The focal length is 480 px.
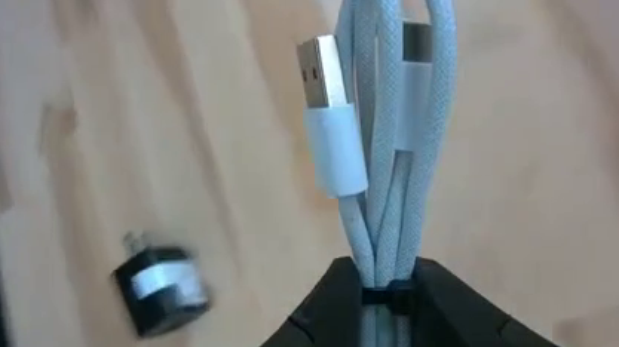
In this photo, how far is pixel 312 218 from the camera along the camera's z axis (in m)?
0.241

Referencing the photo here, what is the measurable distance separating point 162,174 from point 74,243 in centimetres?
8.0

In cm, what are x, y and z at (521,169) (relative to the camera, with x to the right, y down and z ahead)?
(9.1, -0.2, 20.0)

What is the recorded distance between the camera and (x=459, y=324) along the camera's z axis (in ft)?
0.236

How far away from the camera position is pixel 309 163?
0.246 m

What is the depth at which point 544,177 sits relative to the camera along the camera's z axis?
196 mm

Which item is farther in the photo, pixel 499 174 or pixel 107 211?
pixel 107 211

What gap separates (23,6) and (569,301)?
395 mm

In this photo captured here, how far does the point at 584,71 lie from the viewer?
0.195 metres

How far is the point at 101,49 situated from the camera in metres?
0.324

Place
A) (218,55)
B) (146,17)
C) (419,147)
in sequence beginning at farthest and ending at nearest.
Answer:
(146,17)
(218,55)
(419,147)

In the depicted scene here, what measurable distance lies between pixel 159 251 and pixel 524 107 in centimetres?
18.9

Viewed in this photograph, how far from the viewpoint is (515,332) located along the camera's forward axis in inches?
2.71

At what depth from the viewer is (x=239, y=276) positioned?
0.256 meters

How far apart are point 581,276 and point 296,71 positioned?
6.55 inches

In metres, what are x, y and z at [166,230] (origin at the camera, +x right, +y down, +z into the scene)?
(-0.081, 0.033, 0.282)

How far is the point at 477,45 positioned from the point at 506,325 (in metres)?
0.172

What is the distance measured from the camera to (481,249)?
7.99 inches

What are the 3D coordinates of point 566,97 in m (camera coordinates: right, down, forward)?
(0.108, -0.032, 0.196)

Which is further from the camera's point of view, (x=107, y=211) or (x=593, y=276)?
(x=107, y=211)

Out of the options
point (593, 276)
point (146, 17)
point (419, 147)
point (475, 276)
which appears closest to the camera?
point (419, 147)
